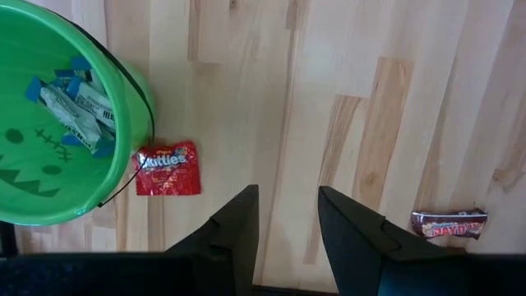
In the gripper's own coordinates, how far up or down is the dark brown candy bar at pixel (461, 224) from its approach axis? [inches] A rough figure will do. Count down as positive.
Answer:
6
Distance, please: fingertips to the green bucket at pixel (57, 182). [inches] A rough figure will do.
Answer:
10
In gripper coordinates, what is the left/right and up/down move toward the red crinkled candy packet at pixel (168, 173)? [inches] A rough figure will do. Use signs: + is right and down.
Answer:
(-5, 3)
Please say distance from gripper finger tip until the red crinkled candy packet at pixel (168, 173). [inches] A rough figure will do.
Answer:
10
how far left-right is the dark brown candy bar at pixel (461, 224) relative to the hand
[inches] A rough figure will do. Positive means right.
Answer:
9
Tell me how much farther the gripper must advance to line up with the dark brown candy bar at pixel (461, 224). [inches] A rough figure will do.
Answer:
7
